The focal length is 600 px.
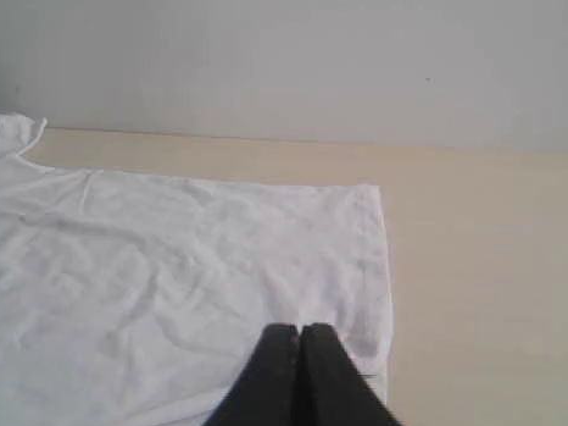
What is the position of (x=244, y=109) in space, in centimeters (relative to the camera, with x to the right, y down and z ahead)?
(-4.4, -11.7, 67.4)

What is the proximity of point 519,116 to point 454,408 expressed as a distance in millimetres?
393

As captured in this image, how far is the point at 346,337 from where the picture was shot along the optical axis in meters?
0.408

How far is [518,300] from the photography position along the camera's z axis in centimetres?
44.9

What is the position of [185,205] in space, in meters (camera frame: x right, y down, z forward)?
(-0.091, -0.007, 0.557)

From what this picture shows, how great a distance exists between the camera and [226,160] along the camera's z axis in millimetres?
644

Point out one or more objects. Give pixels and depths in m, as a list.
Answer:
- hem [382,280]: 0.464 m

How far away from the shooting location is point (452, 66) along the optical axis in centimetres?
61.9

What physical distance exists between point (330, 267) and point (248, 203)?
0.406ft

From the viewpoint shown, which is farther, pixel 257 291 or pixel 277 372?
pixel 257 291

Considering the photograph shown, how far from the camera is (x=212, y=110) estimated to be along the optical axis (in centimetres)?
67.9

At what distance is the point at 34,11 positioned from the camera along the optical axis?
62.9 centimetres

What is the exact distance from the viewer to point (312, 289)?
1.484 ft

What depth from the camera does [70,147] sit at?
66.2 centimetres

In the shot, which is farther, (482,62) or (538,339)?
(482,62)

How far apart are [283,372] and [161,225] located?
0.445 meters

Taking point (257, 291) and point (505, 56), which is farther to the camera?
point (505, 56)

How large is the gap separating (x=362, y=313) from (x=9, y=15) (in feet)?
1.596
